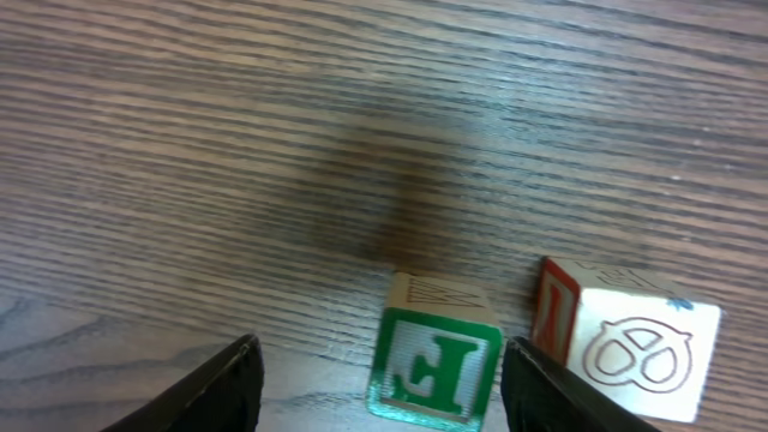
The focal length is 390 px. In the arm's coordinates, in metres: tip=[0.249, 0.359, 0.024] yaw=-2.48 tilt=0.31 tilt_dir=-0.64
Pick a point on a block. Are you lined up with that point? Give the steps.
Block: at (441, 340)
Going straight down, the gripper lands at: (379, 356)
Offset right in the picture: about 0.014 m
Offset up in the picture: about 0.005 m
Picture right, in the arm's axes = (cos(yaw), sin(yaw)) = (cos(-2.48), sin(-2.48)) = (-0.789, -0.614)
Picture up, in the arm's axes = (-sin(yaw), cos(yaw)) = (0.614, -0.789)
Move = offset right * picture right + offset up * picture up = 0.014 * (-0.789, -0.614) + 0.005 * (0.614, -0.789) = (-0.008, -0.013) m
Goal = tip + move = (0.249, 0.359) + (-0.008, -0.013) = (0.241, 0.346) m
Length of the move = sqrt((-0.008)^2 + (-0.013)^2) = 0.015 m
Lined up (within 0.02 m)? 0.015 < 0.02, so yes
